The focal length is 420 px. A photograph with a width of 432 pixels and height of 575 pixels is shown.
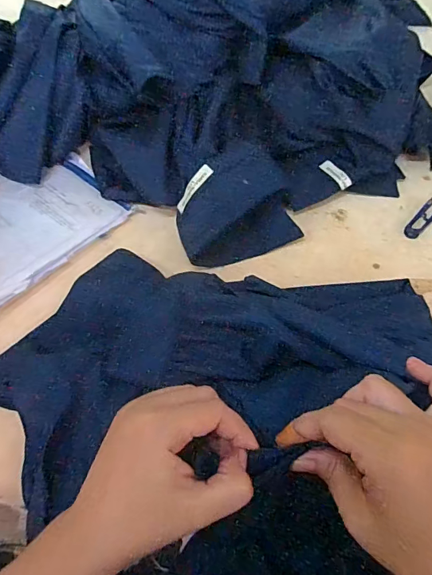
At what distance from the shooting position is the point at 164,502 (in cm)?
21.4

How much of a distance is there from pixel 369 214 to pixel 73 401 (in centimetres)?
41.8

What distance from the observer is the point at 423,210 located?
0.536 metres

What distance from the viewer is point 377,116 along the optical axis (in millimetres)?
563

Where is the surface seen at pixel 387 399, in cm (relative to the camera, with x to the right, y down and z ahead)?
(9.6, 6.3, 23.1)

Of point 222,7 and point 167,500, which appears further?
point 222,7

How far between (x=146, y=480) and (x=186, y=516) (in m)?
0.030

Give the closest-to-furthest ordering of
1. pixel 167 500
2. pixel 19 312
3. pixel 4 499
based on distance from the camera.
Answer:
pixel 167 500 → pixel 4 499 → pixel 19 312

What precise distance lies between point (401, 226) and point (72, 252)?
0.419 metres

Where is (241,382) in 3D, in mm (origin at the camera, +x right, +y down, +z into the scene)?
(24, 88, 380)

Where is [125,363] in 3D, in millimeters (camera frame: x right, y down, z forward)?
(-86, 72, 395)

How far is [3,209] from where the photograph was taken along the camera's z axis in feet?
1.908

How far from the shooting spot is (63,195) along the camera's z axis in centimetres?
59.4

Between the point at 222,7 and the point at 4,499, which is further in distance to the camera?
the point at 222,7

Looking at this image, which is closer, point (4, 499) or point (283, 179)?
point (4, 499)

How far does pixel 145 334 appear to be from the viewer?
41.1cm

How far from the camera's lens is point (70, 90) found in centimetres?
60.7

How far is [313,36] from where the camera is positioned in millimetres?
579

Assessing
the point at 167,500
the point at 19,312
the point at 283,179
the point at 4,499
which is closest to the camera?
the point at 167,500

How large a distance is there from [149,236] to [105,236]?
0.192 ft

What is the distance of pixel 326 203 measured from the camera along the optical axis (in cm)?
55.3

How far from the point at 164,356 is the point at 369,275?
0.856 ft

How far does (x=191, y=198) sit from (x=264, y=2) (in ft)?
1.065
